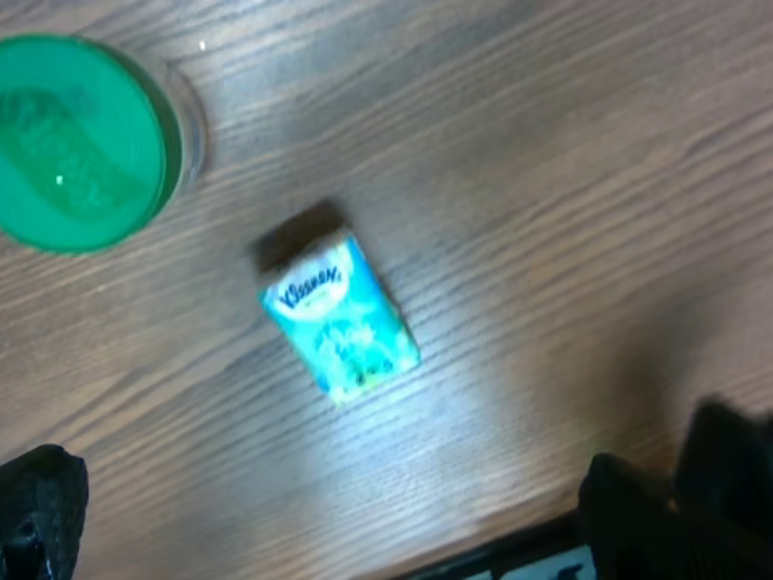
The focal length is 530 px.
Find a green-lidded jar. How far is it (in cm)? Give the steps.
Location: (74, 136)
Edge pixels: (36, 247), (100, 46)
Size in pixels = √((100 - 36)² + (247 - 46)²) = 211 px
Physical size ≈ 6.5 cm
Depth = focal length · physical size / size in pixels = 530 · 6.5 / 211 = 16.3 cm
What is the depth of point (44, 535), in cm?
8.7
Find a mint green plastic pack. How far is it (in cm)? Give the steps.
Location: (329, 305)
Edge pixels: (295, 346), (384, 294)
Size in pixels = √((384 - 295)² + (346 - 294)²) = 103 px
Physical size ≈ 4.8 cm
Depth = focal length · physical size / size in pixels = 530 · 4.8 / 103 = 24.7 cm
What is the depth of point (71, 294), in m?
0.260
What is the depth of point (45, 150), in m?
0.157
